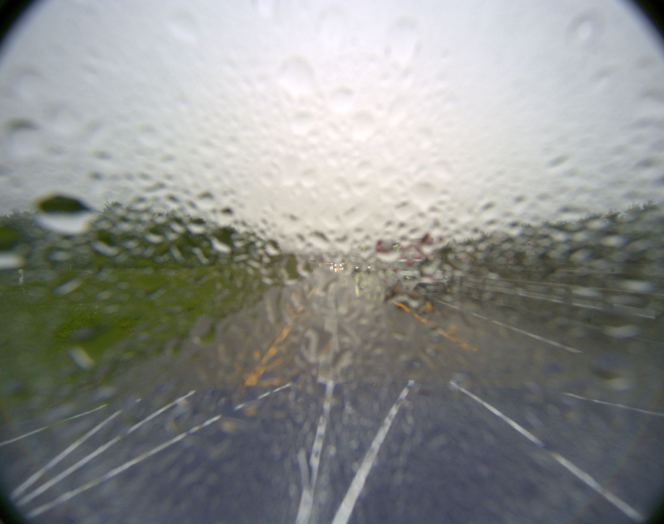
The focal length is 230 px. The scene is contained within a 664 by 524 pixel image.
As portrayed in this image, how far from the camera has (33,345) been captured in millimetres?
5347

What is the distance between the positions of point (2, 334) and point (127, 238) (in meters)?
46.8

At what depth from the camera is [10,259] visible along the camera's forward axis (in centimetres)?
4386

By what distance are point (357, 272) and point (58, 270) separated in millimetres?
50597

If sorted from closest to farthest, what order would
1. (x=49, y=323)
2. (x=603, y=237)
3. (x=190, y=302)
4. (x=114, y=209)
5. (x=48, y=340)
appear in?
(x=48, y=340)
(x=49, y=323)
(x=190, y=302)
(x=603, y=237)
(x=114, y=209)

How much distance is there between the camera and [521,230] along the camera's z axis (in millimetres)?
47789

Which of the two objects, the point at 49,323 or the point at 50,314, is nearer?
the point at 49,323

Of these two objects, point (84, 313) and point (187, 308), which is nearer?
point (84, 313)

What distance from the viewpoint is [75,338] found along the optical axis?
5802mm

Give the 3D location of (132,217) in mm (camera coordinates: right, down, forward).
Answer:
(-38224, -8994, 44266)

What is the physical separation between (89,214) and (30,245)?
11.0 m

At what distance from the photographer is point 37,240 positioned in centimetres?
4873

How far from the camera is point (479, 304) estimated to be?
27.3 ft

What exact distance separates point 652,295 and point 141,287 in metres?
24.8

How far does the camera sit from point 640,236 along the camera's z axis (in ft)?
92.5

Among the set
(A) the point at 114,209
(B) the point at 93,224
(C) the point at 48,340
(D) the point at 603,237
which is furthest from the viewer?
(B) the point at 93,224

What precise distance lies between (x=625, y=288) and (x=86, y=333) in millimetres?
20177

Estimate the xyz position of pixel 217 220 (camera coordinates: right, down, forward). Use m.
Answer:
(-33.41, -12.59, 67.05)

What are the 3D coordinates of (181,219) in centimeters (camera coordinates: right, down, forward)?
(-3385, -998, 5205)

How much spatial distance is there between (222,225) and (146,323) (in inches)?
2404

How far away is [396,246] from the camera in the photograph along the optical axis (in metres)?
33.7

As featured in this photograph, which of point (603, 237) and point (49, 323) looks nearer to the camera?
point (49, 323)

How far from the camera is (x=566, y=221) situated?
3869 cm
